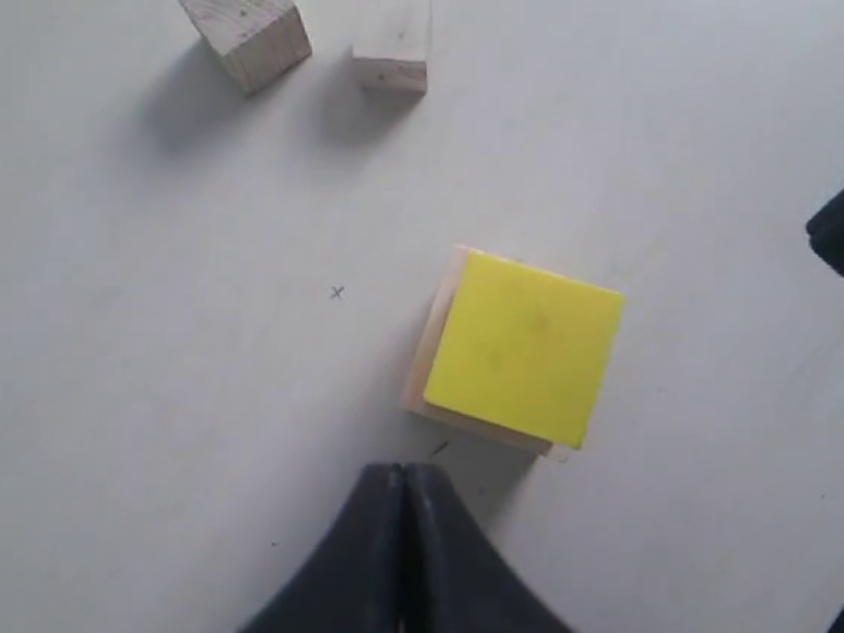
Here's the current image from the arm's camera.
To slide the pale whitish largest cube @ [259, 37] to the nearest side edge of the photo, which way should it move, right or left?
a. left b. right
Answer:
a
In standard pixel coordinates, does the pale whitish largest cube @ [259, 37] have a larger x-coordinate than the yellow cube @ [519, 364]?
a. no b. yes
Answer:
a
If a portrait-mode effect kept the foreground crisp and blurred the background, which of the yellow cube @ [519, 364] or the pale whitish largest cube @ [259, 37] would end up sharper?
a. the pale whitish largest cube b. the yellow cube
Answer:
b
